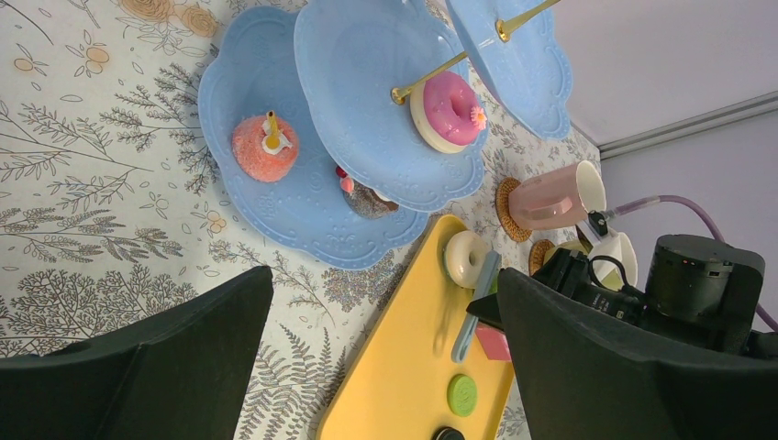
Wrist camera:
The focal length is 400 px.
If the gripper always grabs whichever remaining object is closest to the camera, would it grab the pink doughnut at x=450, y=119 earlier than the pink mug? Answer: Yes
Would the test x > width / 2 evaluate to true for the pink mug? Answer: Yes
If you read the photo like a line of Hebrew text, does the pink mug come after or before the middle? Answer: Before
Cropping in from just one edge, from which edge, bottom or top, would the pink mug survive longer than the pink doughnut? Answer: Top
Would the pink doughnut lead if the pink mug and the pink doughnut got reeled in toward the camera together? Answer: Yes
